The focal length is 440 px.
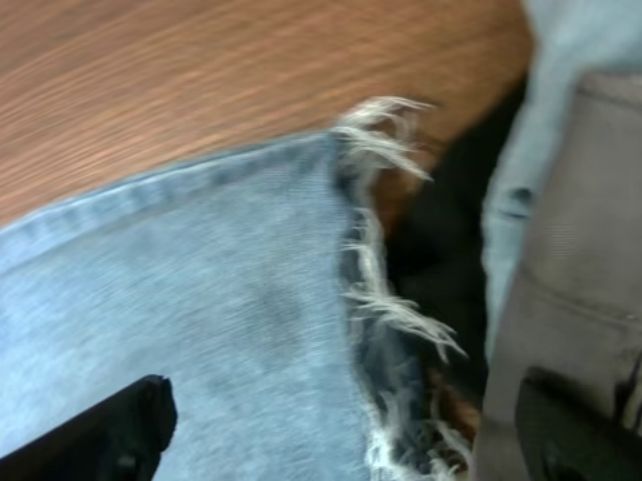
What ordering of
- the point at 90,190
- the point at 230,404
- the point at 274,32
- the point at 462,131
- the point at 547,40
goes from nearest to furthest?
the point at 547,40 < the point at 462,131 < the point at 274,32 < the point at 230,404 < the point at 90,190

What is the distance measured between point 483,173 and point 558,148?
0.123 feet

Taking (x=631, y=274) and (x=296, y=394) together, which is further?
(x=296, y=394)

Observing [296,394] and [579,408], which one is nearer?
[579,408]

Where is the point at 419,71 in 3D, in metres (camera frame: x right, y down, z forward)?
(0.031, -0.053, 0.134)

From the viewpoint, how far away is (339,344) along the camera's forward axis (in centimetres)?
15.3

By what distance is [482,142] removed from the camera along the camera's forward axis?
0.398 ft

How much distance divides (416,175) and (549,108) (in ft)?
0.171

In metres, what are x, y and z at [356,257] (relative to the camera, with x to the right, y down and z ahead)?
(0.012, 0.006, 0.148)

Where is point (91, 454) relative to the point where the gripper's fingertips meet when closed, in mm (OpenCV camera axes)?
(-40, -2, -27)

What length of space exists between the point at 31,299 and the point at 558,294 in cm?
23.7

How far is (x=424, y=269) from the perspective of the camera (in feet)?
0.436

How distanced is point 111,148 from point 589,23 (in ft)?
0.589

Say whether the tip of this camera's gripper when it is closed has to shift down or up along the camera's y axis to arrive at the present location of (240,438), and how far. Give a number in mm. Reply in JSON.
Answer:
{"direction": "down", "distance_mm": 45}

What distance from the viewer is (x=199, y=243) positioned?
6.92 inches

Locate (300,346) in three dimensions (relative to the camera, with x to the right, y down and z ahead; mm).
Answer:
(-7, 39, 160)

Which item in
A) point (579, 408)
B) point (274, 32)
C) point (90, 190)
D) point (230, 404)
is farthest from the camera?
point (90, 190)

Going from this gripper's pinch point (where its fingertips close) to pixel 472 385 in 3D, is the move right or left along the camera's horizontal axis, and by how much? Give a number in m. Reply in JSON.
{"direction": "right", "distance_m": 0.041}

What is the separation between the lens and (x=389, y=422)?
0.146 meters

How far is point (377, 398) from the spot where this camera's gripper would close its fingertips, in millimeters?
59

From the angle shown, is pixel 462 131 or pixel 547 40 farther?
pixel 462 131

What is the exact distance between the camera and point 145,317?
191 mm

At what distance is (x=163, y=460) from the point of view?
19.3 cm

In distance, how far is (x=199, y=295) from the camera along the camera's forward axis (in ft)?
0.583

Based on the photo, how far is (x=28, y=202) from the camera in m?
0.217

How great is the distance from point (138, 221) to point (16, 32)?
113 mm

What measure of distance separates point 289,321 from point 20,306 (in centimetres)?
15.4
